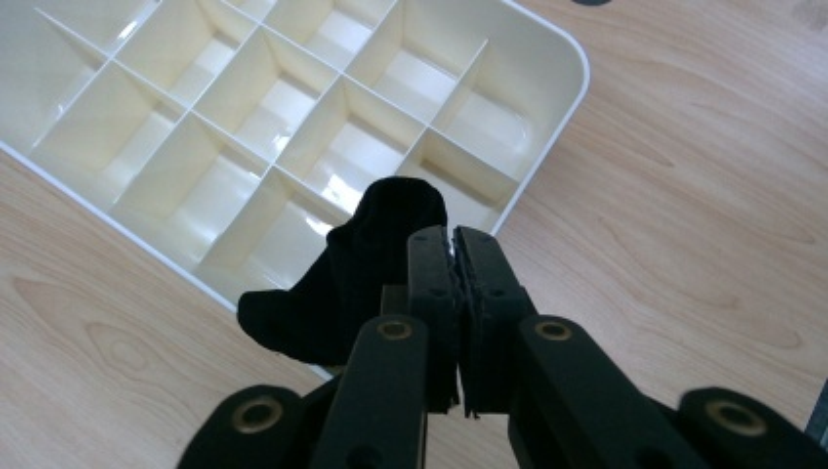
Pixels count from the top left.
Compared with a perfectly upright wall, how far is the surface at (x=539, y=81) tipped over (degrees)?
about 1°

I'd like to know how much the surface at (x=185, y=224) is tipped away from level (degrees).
about 8°

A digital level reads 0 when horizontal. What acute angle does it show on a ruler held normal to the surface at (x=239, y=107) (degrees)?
about 1°

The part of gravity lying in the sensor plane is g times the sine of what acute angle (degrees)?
about 11°

